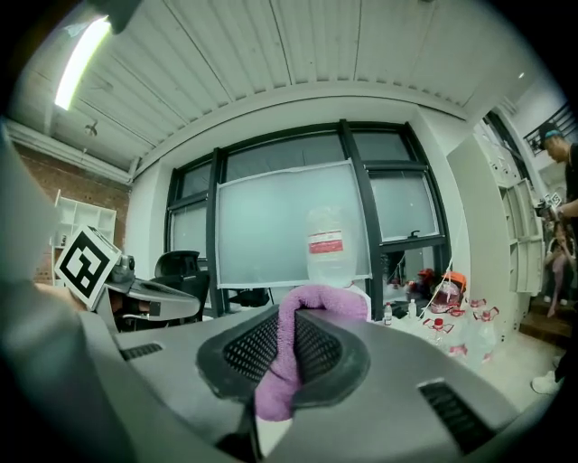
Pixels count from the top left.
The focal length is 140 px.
In terms of distance from the camera, does the cloth at x=286, y=357 exceed the point at x=198, y=182? Write 1 for yes and 0 for no. -> 0
Say the depth of the point at x=282, y=148. (Unit: meters) Roughly is fine. -> About 1.5 m.
For the point at x=281, y=354 and the point at x=235, y=269, whose distance to the camera is larger? -> The point at x=235, y=269.
Depth estimate for the point at x=319, y=256, please. (Unit: meters) Roughly is fine. -> About 0.6 m.
The point at x=260, y=298 and the point at x=267, y=185: which is further from the camera? -> The point at x=260, y=298.
How much distance lies between the cloth at x=286, y=357 and the point at x=235, y=269, point to point (meters)? Roughly is fine. -> About 1.5 m.
For the log: distance between the point at x=260, y=298 and the point at x=198, y=182 (meters)? Roughly is fine. -> About 1.9 m.
